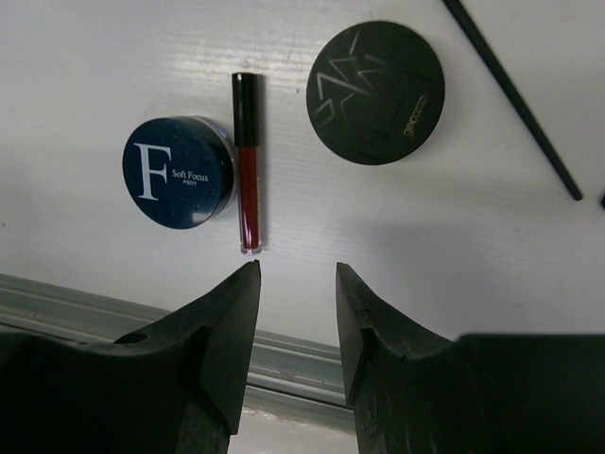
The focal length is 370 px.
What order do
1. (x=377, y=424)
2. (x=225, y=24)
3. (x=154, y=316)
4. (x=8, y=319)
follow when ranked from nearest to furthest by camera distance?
(x=377, y=424) < (x=225, y=24) < (x=154, y=316) < (x=8, y=319)

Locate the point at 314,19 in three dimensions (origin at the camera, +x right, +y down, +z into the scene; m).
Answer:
(0.002, -0.104, 0.188)

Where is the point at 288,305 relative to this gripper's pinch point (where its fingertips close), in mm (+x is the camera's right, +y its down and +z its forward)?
(-9, 35, 96)

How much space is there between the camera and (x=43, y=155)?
0.845 ft

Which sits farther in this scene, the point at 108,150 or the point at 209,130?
the point at 108,150

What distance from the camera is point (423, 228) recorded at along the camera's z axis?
0.678ft

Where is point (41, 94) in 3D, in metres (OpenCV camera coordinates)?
(-0.178, -0.086, 0.242)

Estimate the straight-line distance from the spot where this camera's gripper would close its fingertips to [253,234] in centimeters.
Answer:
8.3

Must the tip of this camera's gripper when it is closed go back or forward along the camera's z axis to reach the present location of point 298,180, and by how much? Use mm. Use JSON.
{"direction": "forward", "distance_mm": 67}

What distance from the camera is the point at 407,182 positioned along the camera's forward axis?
0.659ft

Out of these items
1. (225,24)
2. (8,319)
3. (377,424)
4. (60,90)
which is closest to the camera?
(377,424)

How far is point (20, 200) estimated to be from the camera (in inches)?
10.87

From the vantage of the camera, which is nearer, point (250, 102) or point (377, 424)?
point (377, 424)

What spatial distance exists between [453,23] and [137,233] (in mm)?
230

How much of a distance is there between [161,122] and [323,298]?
5.54 inches

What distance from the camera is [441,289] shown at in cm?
21.5

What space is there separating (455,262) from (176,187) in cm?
16.3

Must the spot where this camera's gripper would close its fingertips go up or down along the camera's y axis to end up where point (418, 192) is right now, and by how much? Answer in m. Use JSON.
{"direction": "up", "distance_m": 0.036}

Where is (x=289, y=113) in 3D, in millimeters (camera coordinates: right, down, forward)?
(-12, -61, 205)

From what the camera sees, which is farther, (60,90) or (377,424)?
(60,90)

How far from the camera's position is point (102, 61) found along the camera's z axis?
22.4cm

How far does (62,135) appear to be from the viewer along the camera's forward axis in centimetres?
24.8

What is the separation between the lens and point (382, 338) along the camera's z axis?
0.245 ft

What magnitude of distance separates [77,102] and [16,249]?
14.2cm

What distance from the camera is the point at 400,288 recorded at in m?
0.22

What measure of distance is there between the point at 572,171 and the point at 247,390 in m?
0.26

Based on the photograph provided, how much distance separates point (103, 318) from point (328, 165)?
0.734ft
